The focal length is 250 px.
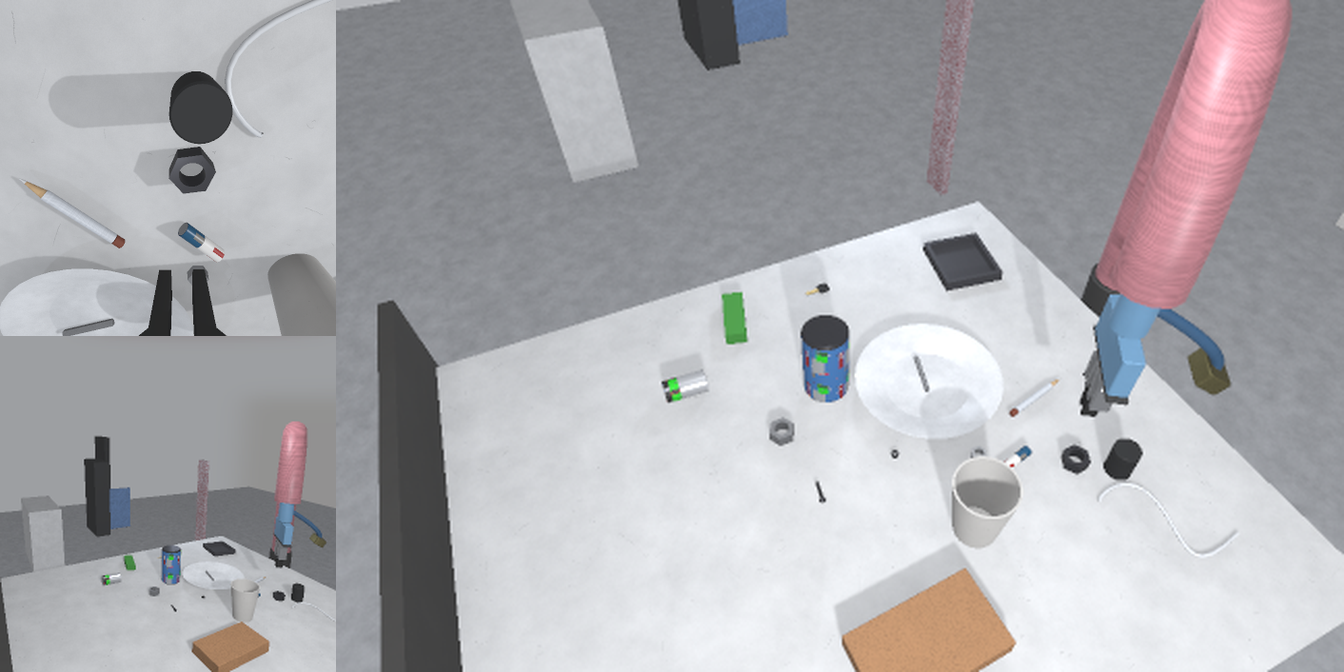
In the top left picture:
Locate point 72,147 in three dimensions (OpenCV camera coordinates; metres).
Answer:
(-0.076, -0.016, 0.203)

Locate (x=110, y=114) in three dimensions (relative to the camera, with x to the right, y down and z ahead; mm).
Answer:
(-43, -40, 190)

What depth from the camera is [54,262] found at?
0.866 ft

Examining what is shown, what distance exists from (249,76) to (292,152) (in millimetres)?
73

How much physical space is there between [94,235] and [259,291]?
0.194 metres

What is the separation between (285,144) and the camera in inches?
7.71

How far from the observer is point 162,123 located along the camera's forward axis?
19.1 centimetres

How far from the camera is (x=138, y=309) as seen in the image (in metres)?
0.291

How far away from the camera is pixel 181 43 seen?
0.166 m

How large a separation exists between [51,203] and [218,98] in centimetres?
16.6

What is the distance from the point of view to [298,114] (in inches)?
7.26

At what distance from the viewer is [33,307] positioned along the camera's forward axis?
0.928ft

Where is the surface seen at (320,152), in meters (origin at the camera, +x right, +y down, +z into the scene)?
(0.125, -0.013, 0.198)

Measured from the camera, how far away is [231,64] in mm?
166

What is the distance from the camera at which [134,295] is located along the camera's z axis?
280mm
